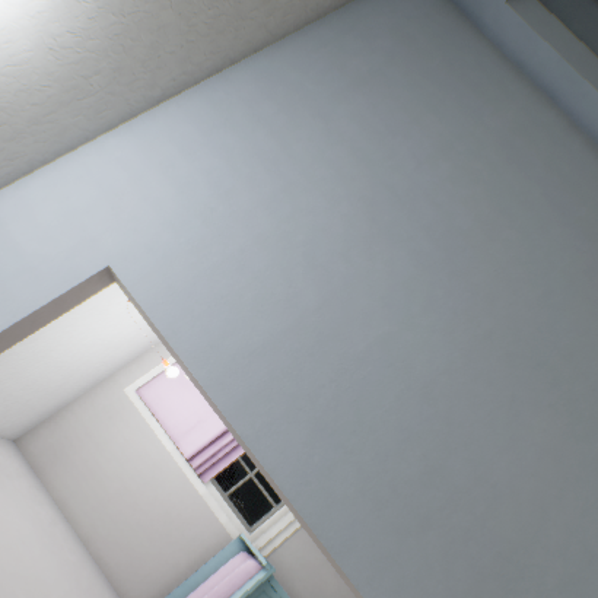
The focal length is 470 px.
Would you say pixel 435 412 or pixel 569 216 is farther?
pixel 569 216

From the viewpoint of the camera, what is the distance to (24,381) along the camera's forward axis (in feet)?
8.12

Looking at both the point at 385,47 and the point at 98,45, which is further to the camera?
the point at 385,47

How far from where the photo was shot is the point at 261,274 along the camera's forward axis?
1.48m

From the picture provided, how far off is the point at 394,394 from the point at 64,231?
3.68 ft

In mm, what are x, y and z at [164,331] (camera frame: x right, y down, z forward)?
(-403, 102, 1347)

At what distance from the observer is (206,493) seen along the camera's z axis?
3191 millimetres

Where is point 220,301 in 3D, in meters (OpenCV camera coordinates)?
(-0.24, 0.01, 1.42)

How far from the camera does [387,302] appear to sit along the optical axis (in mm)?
1535

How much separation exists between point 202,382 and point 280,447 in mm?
292

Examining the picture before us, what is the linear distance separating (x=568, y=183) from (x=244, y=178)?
1173mm

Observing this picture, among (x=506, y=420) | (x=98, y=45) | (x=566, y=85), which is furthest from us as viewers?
(x=566, y=85)

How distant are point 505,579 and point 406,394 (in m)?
0.57

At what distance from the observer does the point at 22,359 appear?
2279mm

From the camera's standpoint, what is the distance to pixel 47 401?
2934 millimetres

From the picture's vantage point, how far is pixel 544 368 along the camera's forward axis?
156 centimetres

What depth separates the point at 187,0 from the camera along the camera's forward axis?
1.43 meters

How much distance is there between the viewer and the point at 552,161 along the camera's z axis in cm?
190

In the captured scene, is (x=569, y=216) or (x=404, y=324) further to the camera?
(x=569, y=216)

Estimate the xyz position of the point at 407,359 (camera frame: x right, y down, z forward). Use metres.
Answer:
(0.33, 0.20, 1.47)

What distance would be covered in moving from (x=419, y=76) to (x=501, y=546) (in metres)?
1.64

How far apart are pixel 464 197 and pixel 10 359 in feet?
7.10

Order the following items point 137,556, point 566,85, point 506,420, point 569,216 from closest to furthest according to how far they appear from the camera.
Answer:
point 506,420
point 569,216
point 566,85
point 137,556
